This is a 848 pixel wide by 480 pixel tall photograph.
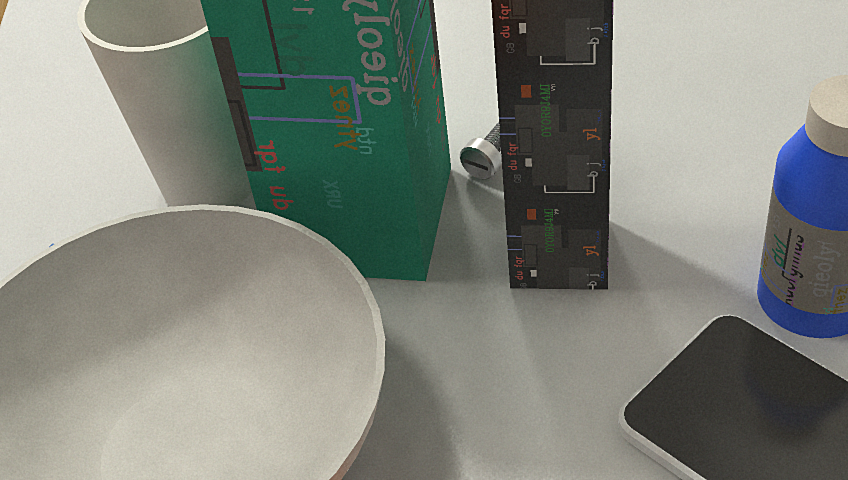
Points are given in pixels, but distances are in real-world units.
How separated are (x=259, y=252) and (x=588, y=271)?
0.137 metres

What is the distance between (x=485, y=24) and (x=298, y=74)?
222mm

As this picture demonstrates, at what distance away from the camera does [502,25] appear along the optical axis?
42.5cm

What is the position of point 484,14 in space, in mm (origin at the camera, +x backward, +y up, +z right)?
(-665, 123, 33)

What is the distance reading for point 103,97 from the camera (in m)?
0.646

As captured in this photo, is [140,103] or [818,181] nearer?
[818,181]

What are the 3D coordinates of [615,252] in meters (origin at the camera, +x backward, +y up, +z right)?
(-0.534, -0.005, 0.084)

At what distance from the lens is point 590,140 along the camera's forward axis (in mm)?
459

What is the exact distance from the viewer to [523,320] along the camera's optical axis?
20.16 inches

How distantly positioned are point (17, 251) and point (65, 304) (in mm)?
87

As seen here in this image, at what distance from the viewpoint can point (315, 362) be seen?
487 mm

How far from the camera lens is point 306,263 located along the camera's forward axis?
489mm

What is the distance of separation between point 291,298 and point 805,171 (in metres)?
0.206

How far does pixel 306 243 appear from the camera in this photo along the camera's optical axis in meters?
0.484

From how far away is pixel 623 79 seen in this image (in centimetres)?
61.5

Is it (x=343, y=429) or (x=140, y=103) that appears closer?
(x=343, y=429)

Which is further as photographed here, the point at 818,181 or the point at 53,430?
the point at 53,430
